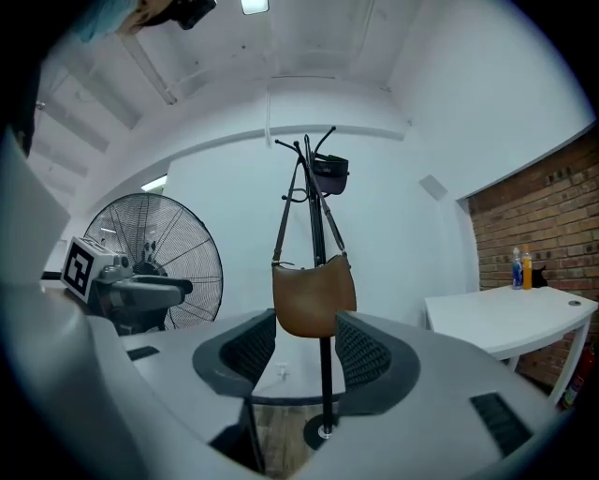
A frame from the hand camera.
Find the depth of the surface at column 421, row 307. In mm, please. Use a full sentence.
Relative to the camera, the surface at column 421, row 307 sits at a depth of 824mm.
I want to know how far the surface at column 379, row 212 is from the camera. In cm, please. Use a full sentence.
Measured from the camera, the surface at column 379, row 212 is 92cm away.
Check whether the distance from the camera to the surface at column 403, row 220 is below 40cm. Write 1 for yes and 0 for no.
0
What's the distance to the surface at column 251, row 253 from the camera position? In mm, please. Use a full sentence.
The surface at column 251, row 253 appears at a camera distance of 878mm.
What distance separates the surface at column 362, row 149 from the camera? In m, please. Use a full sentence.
The camera is separated from the surface at column 362, row 149 by 1.00m.
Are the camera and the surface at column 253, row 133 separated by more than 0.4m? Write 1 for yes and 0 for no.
1
